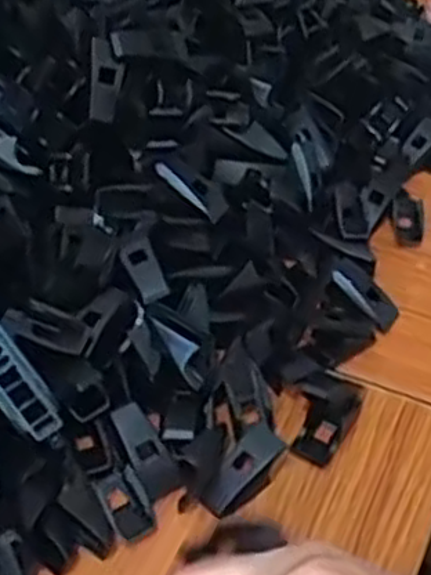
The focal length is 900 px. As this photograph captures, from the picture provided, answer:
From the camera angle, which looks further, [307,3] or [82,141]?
[307,3]

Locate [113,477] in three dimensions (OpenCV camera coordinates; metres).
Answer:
(-0.042, 0.080, 0.386)

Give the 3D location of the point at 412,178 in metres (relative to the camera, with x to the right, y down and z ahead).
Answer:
(0.122, -0.067, 0.550)

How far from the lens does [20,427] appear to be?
1.230ft

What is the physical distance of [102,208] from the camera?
45.9 cm

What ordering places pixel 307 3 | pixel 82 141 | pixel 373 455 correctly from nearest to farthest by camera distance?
pixel 373 455 → pixel 82 141 → pixel 307 3

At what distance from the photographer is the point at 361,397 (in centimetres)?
41.8

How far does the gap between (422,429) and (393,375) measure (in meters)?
0.04

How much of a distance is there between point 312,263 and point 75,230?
12.7 centimetres

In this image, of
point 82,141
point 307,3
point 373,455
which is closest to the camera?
point 373,455

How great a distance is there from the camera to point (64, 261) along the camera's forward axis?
0.42m

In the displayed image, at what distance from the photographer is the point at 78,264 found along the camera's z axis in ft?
1.40

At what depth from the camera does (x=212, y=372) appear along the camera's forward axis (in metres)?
0.41

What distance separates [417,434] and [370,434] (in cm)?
2.2

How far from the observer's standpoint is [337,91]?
0.54 m

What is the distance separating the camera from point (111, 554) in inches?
14.45

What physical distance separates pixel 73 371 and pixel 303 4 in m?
0.31

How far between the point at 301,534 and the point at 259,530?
20mm

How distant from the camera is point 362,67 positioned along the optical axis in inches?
21.87

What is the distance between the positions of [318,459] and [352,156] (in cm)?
21.8

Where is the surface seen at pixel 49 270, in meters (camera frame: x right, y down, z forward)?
(-0.075, -0.008, 0.420)

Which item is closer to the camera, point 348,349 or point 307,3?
point 348,349
